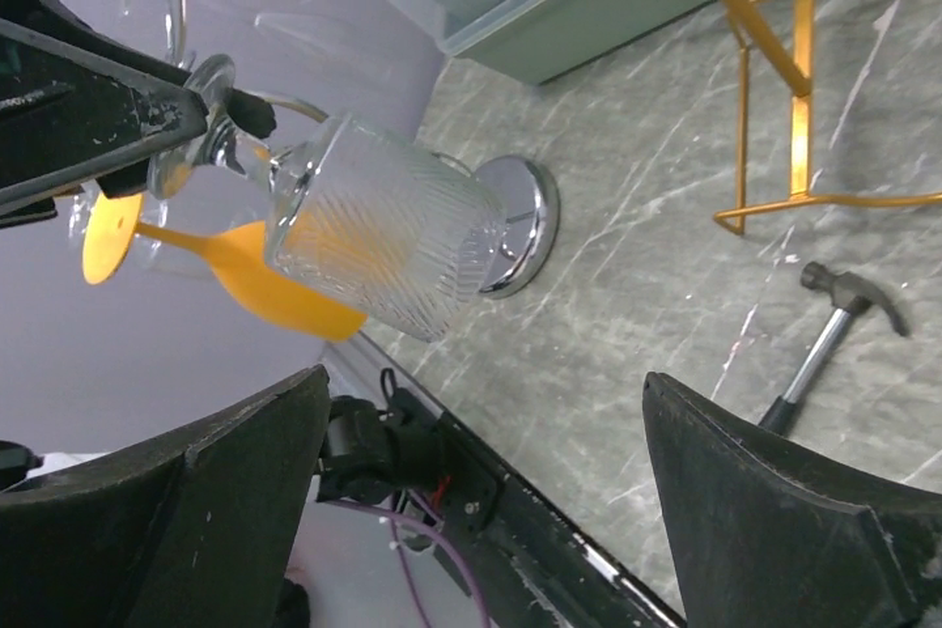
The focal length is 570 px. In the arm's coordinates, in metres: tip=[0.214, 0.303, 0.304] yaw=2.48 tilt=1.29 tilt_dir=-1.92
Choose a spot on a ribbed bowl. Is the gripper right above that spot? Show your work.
Ribbed bowl: pixel (385, 242)
Spot straight below the gripper: (847, 436)
Offset right in the picture ≈ -0.055 m
Offset up in the picture ≈ 0.058 m
Picture right, in the arm's axes = (cos(yaw), sin(yaw)) = (cos(2.48), sin(2.48)) = (-0.789, 0.614)
Picture up, in the arm's axes = (-sin(yaw), cos(yaw)) = (-0.614, -0.789)
Move = offset right · picture right + offset up · picture up = -0.055 · (-0.789, 0.614) + 0.058 · (-0.614, -0.789) = (0.008, -0.080) m
Target = tip + move = (0.214, 0.303) + (0.008, -0.080) = (0.222, 0.223) m
Length of the move = √(0.008² + (-0.080)²) = 0.080 m
Lined up (within 0.02 m)? 0.080 ≥ 0.02, so no
